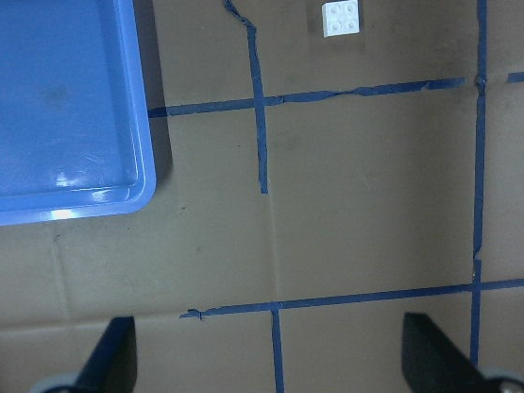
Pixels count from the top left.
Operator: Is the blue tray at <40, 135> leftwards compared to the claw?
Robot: yes
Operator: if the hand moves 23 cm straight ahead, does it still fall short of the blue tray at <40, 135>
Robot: yes
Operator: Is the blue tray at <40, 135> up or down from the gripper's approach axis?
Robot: up
